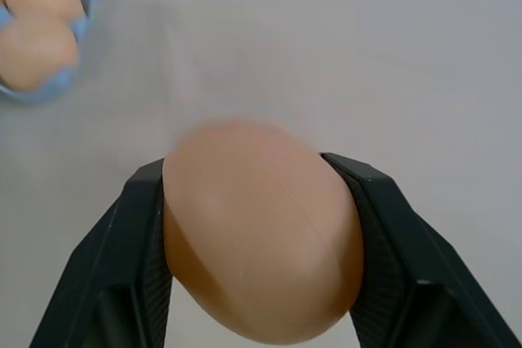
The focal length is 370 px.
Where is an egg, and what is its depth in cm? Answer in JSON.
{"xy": [265, 242], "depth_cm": 6.6}
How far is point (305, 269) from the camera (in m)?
0.066
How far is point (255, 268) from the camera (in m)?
0.066
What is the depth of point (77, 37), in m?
0.234
